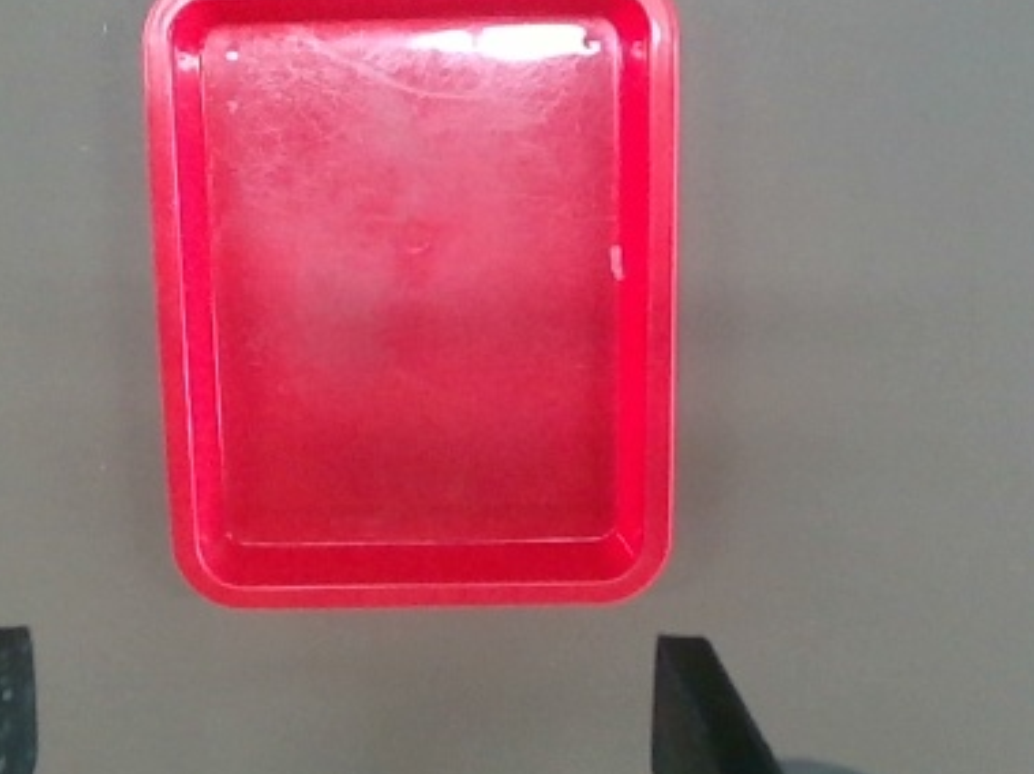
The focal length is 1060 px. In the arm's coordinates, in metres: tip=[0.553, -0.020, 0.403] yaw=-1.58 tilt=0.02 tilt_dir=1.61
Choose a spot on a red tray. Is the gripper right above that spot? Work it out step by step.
Red tray: at (413, 287)
Going straight down, the gripper lands at: (415, 295)
Error right in the picture ≈ -0.001 m
Error up in the picture ≈ 0.004 m
Picture right, in the arm's axes = (cos(yaw), sin(yaw)) = (cos(-1.58), sin(-1.58)) = (-0.009, -1.000)
Picture up, in the arm's axes = (-sin(yaw), cos(yaw)) = (1.000, -0.009)
Move = error right · picture right + error up · picture up = -0.001 · (-0.009, -1.000) + 0.004 · (1.000, -0.009) = (0.004, 0.001) m
New position = tip + move = (0.553, -0.020) + (0.004, 0.001) = (0.557, -0.019) m
Length of the move = √(0.004² + 0.001²) = 0.004 m
Lined up (within 0.02 m)? 0.004 < 0.02, so yes
